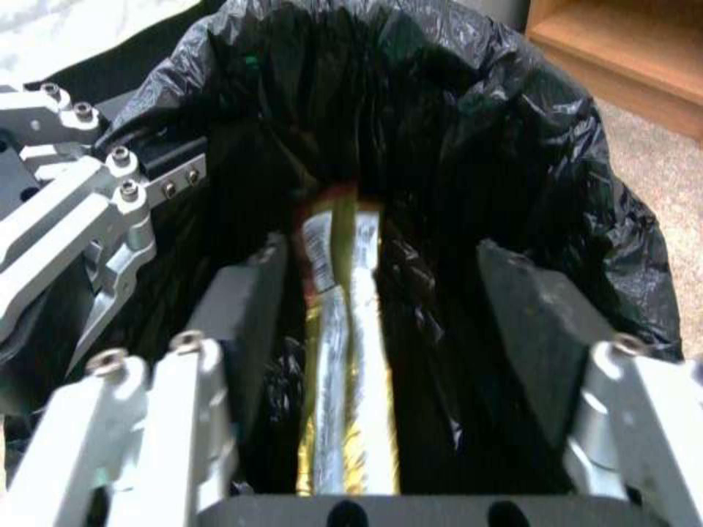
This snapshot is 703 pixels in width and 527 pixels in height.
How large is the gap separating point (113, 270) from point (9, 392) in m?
0.038

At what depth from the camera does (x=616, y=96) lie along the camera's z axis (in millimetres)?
755

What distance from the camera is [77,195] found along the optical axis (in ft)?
0.353

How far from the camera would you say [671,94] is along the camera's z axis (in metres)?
0.682

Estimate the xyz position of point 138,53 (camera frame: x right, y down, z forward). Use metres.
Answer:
(-0.279, -0.208, 0.462)

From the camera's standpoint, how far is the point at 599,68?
763mm

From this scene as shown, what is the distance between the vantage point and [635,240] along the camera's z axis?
0.142 meters

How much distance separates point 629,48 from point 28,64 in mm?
1007

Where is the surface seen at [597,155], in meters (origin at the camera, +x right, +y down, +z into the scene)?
(0.101, -0.034, 0.146)

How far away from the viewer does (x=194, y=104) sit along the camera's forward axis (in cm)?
14.6

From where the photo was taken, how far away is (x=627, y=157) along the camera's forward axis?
67.2cm

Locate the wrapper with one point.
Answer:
(343,351)

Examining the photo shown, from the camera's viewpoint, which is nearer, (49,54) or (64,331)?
(64,331)

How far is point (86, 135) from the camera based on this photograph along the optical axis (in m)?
0.134

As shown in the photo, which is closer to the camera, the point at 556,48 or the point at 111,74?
the point at 111,74

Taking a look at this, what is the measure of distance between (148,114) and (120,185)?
0.024 metres

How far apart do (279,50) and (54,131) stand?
92 mm

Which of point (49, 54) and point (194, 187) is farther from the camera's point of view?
point (49, 54)
